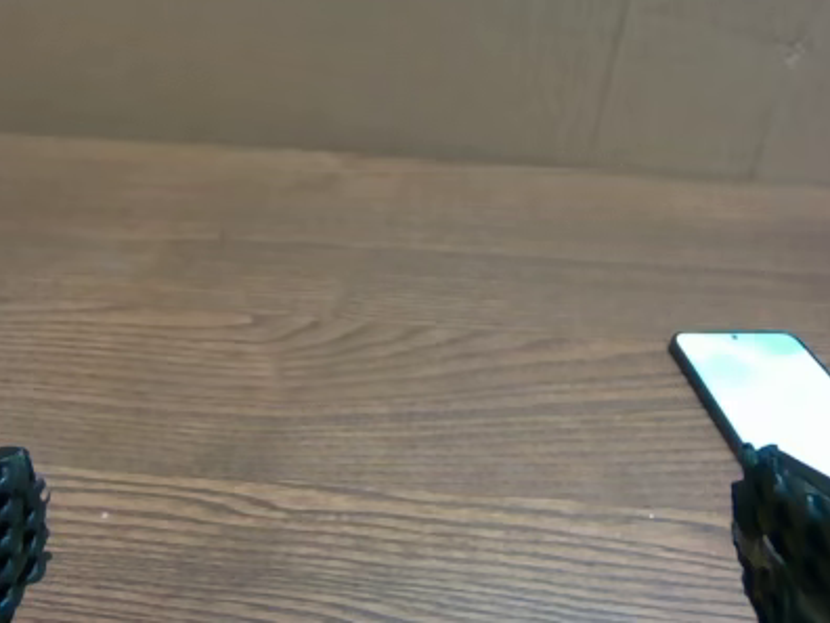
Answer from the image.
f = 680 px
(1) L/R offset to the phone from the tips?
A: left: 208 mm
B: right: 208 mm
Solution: B
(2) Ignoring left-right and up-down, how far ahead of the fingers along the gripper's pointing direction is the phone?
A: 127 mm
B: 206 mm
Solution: B
